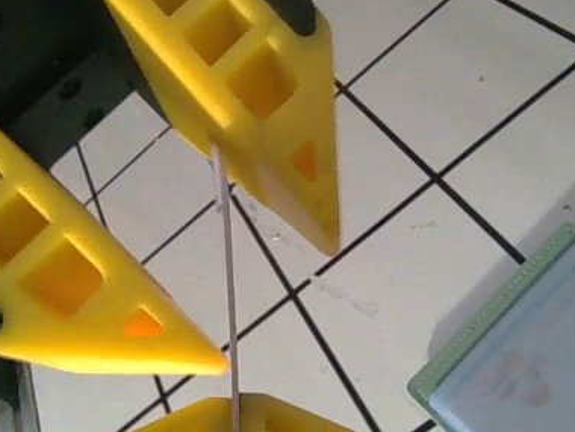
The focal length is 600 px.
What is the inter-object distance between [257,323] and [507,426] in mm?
142

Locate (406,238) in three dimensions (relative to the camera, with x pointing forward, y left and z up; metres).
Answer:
(0.321, -0.061, -0.012)

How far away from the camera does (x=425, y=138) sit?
0.34 metres

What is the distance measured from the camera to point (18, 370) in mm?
425

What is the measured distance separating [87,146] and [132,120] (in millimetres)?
55

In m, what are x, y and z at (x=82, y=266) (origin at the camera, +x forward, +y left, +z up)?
(0.099, 0.035, -0.009)

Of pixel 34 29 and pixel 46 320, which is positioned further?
pixel 34 29

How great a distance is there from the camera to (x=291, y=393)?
0.31 m

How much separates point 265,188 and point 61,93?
2.46 inches

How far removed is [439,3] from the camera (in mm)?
387

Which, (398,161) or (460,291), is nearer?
(460,291)

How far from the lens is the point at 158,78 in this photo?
0.11 m

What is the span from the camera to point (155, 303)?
9.6 cm

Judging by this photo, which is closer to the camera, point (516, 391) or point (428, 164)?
point (516, 391)

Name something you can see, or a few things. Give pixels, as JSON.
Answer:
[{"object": "white plastic credit card", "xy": [227, 278]}]

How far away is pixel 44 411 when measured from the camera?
1.298 feet

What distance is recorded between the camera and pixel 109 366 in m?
0.10
